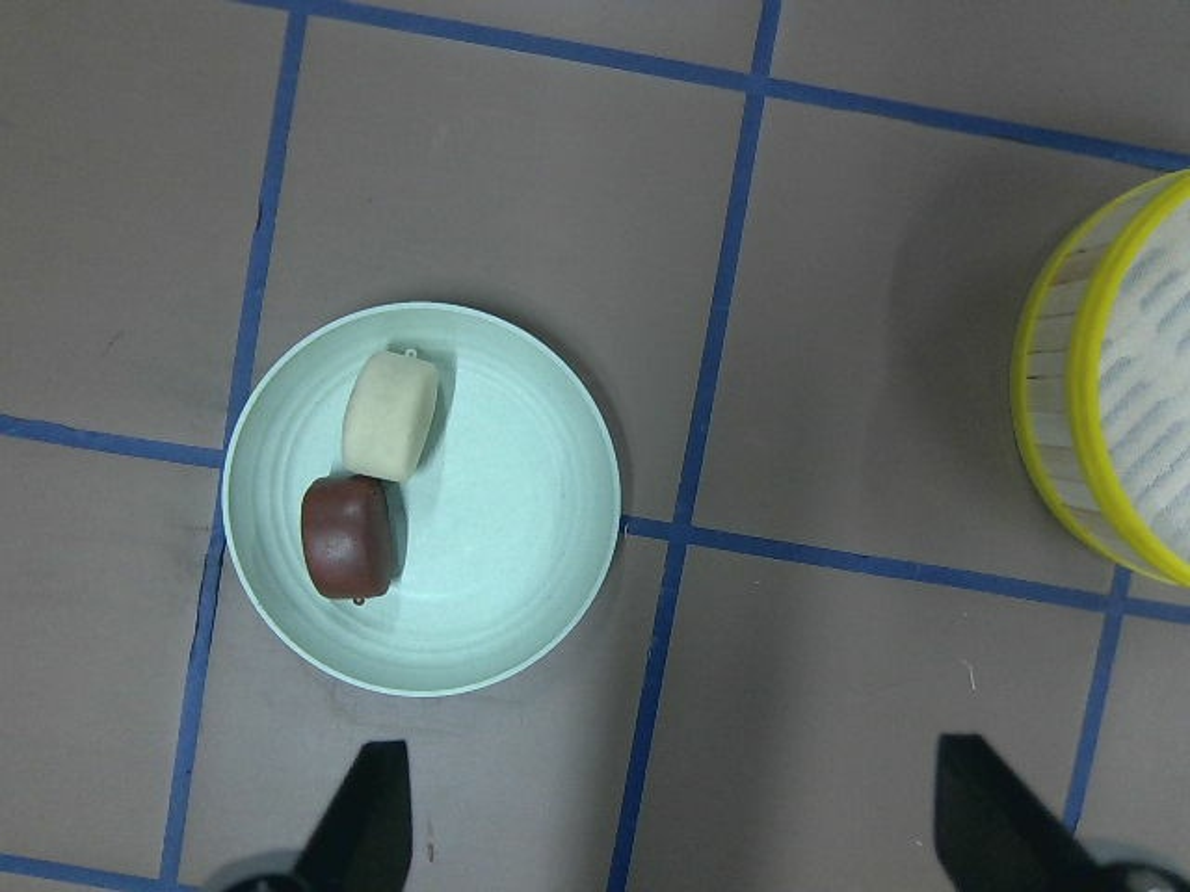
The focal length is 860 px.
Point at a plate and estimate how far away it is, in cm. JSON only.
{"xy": [506, 515], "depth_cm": 46.2}
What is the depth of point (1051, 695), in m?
0.47
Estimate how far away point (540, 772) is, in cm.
47.1
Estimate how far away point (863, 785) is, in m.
0.47
